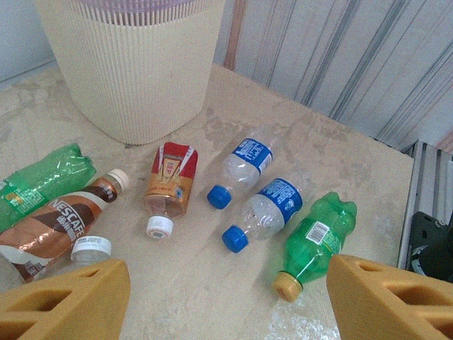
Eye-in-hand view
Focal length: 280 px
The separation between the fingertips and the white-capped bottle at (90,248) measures 25 cm.
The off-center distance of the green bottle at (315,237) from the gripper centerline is 11 cm right.
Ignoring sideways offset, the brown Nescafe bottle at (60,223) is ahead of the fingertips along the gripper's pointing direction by 17 cm.
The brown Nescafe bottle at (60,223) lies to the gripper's left.
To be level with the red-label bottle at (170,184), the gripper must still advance 23 cm.
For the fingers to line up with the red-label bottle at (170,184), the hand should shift 7 cm left.
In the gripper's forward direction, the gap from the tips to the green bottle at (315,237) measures 19 cm.
